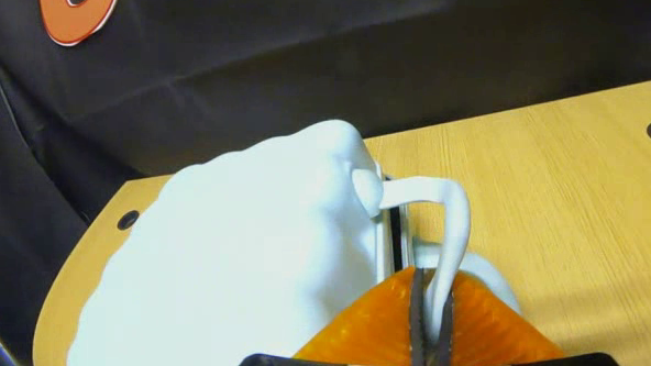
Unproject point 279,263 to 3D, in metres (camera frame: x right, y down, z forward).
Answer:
(-0.023, 0.042, 0.160)

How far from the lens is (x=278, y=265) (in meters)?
0.159

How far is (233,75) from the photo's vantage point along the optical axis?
47.4 centimetres

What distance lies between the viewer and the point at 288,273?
154mm

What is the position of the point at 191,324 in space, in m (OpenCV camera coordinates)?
(-0.075, 0.084, 0.159)

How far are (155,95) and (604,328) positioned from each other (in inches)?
25.96

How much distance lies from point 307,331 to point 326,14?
1.286ft

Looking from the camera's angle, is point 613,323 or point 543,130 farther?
point 543,130

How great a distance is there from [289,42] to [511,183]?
1.103 ft

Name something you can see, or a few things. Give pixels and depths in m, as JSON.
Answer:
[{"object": "suitcase", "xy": [236, 276], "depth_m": 0.167}]

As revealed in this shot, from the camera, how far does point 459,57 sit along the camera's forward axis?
394mm

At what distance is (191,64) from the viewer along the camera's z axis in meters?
0.475

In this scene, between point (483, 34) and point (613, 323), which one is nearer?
point (613, 323)

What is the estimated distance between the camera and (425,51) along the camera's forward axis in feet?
1.302

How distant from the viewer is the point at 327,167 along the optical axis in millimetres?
190

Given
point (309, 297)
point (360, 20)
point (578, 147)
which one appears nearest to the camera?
point (309, 297)

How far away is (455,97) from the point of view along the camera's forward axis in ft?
1.439

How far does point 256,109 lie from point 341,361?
1.533 ft
